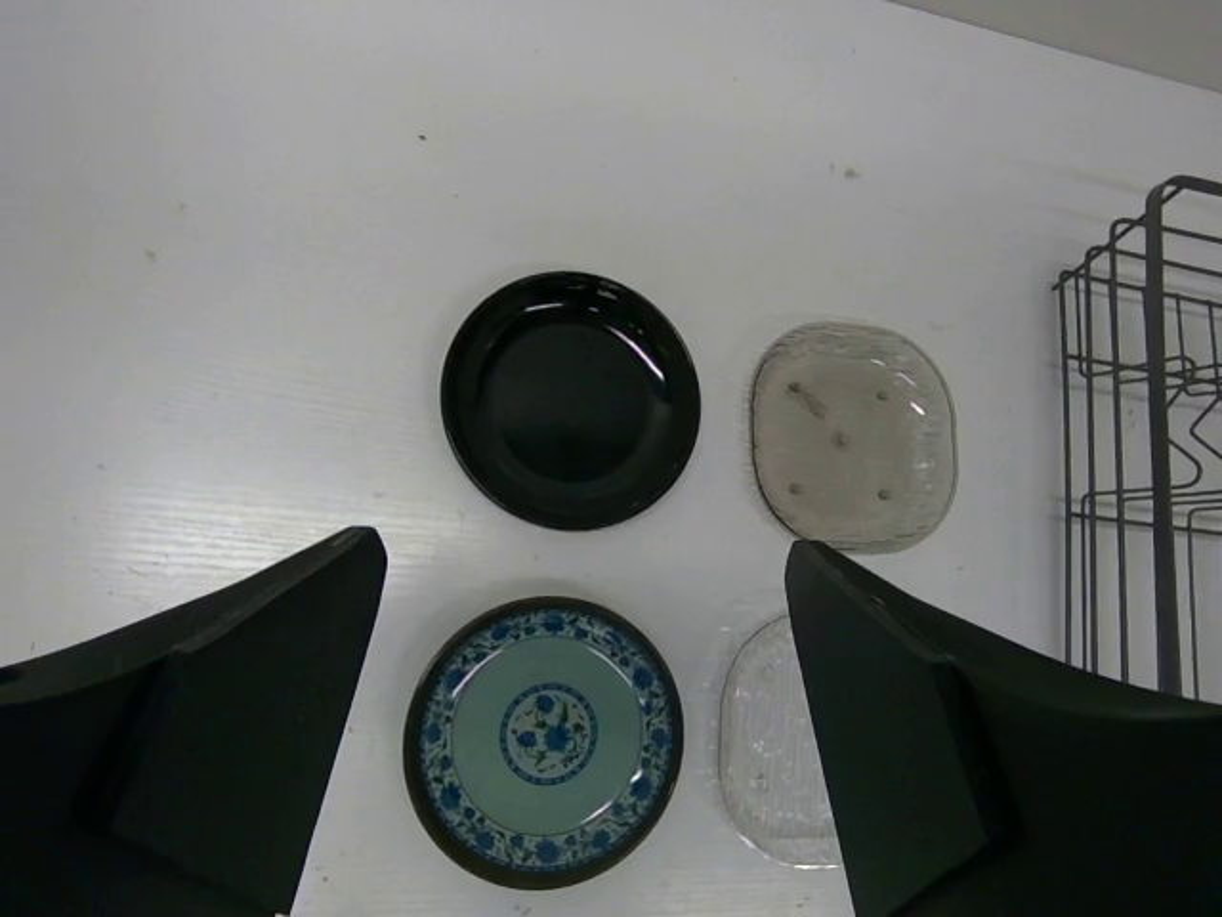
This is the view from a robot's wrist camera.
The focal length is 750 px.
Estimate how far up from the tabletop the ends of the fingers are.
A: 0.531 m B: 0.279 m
B
